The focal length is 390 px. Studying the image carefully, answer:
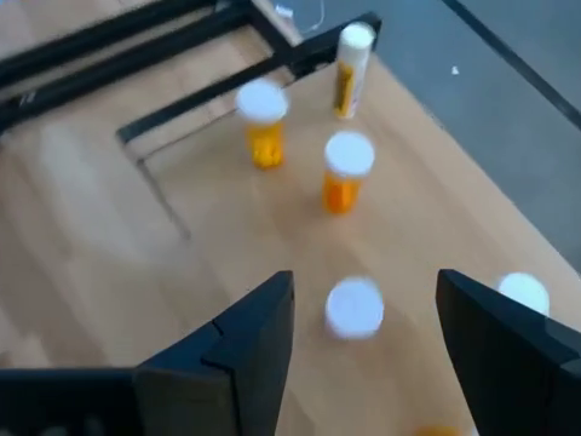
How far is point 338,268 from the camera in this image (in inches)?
9.57

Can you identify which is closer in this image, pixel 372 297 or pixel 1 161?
pixel 372 297

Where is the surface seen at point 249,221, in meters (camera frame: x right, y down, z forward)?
(-0.025, 0.002, 0.256)

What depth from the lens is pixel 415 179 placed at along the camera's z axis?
0.267 metres

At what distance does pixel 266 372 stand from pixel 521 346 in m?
0.047

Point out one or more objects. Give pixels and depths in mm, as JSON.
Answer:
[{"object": "white-capped bottle", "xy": [355, 307], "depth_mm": 175}]

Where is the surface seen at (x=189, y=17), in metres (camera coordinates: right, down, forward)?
(-0.127, -0.254, 0.513)

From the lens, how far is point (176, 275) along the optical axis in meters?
0.392

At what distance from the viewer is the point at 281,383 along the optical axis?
0.089 meters

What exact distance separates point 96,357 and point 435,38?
5.873 ft

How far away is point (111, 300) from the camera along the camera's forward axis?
38.3cm

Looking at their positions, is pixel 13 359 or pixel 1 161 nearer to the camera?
pixel 13 359

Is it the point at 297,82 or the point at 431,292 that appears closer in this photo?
the point at 431,292

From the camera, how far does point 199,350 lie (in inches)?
2.58

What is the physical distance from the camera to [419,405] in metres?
0.213

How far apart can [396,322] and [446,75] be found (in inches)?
64.02

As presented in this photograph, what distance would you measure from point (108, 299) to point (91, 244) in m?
0.060

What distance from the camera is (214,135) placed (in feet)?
0.919
